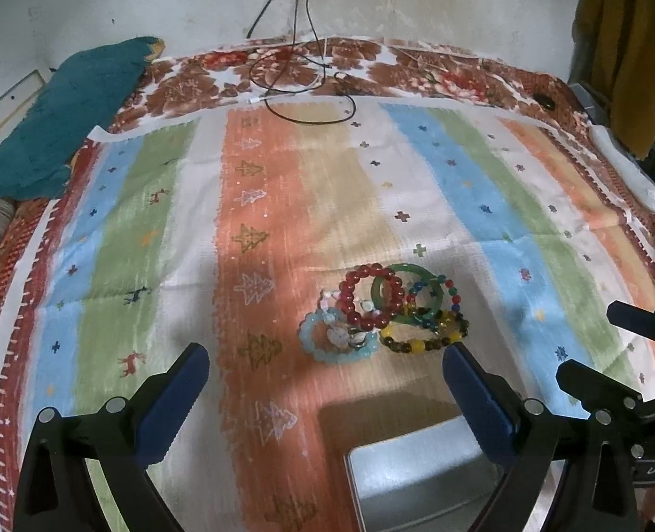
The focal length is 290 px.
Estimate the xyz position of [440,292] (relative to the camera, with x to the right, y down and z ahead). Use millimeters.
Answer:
(122, 29, 294)

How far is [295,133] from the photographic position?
17.79 inches

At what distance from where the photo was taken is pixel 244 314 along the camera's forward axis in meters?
0.268

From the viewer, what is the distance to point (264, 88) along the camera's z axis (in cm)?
55.5

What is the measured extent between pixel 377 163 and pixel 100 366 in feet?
1.485

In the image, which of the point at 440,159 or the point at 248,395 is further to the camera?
the point at 440,159

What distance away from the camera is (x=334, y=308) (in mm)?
281

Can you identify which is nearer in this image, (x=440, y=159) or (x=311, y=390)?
(x=311, y=390)

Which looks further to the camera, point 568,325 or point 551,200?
point 551,200

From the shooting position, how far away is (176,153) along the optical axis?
1.370 ft

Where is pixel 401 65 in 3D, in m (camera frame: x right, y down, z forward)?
(0.212, -0.569, 0.658)

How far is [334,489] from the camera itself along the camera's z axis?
0.589 ft

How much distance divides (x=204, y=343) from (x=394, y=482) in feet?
0.689

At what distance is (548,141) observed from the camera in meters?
0.577

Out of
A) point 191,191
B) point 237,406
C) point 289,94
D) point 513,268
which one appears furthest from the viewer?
point 289,94

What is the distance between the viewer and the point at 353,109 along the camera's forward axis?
0.517m

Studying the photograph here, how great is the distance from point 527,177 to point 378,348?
0.466m

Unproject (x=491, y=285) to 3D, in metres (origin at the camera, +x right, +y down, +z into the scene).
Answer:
(0.192, 0.022, 0.300)

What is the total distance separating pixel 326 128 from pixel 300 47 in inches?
17.44

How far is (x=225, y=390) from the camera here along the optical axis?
0.727 feet

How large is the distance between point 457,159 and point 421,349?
356mm

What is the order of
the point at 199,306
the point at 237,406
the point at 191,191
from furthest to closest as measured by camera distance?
the point at 191,191 > the point at 199,306 > the point at 237,406

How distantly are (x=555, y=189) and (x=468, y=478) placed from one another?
55.4 cm
